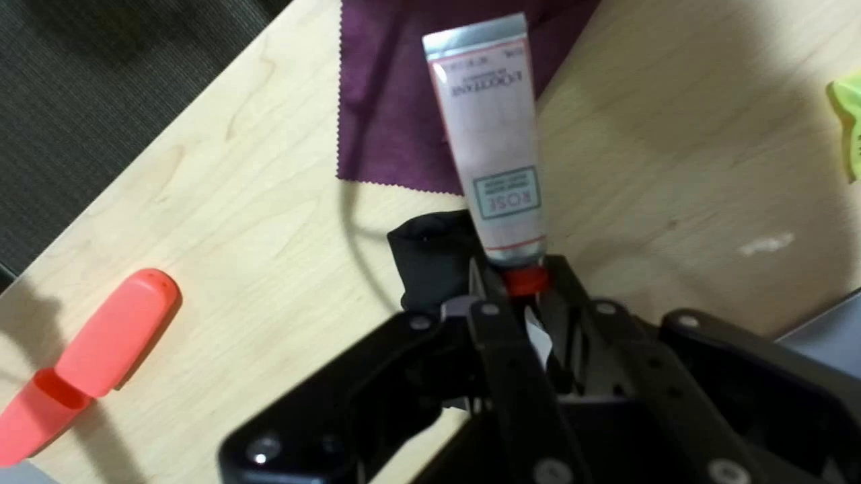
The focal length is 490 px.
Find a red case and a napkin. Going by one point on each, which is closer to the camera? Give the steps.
Red case: at (118, 333), depth ≈ 32.5 cm
Napkin: at (403, 128), depth ≈ 29.1 cm
Compare the depths: 29.1 < 32.5
Closer to the camera: napkin
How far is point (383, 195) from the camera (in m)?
0.311
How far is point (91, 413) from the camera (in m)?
0.376
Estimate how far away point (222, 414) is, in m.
0.382
